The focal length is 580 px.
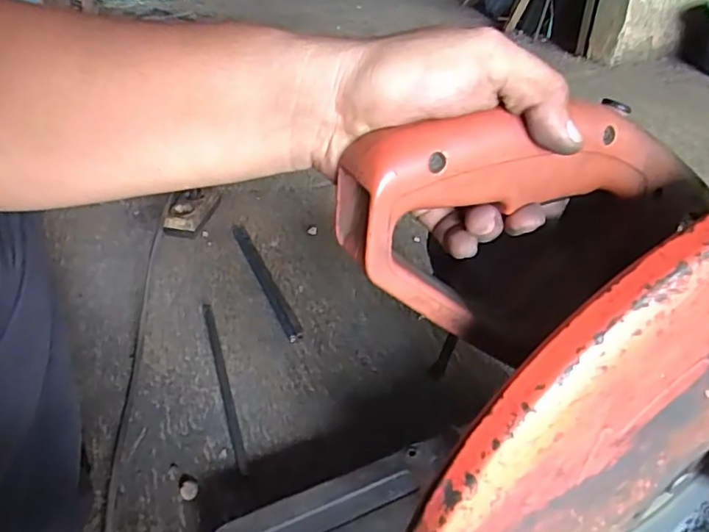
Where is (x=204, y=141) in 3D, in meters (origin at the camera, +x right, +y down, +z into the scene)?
(-0.065, -0.054, 0.252)

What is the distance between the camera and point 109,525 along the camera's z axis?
2.018 feet

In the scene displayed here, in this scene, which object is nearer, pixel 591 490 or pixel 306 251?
pixel 591 490

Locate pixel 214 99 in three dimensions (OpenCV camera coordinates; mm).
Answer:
(-58, -69, 241)

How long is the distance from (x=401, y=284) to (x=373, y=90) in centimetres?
8.4

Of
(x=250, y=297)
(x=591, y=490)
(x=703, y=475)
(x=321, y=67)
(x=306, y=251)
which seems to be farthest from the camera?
(x=306, y=251)

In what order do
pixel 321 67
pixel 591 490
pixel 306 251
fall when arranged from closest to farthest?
pixel 321 67 < pixel 591 490 < pixel 306 251

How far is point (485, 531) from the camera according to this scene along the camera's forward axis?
0.24 metres

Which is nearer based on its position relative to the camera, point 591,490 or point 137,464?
point 591,490

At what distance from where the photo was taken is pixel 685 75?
1710 millimetres

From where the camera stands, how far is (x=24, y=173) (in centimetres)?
26.3

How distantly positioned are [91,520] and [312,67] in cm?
58.3

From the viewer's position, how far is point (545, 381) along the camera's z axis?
22.2 centimetres

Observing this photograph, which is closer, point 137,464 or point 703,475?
point 703,475

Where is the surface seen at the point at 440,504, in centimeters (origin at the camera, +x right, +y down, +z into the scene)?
(3.6, 9.9, 24.1)

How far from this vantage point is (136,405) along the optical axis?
0.74 meters

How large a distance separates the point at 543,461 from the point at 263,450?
515mm

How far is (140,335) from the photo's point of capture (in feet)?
2.75

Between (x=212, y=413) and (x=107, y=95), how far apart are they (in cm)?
55.7

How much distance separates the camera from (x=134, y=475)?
66.4 cm

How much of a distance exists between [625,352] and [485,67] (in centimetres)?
12.2

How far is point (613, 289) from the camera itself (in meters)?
0.23

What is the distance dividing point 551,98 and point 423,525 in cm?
18.4
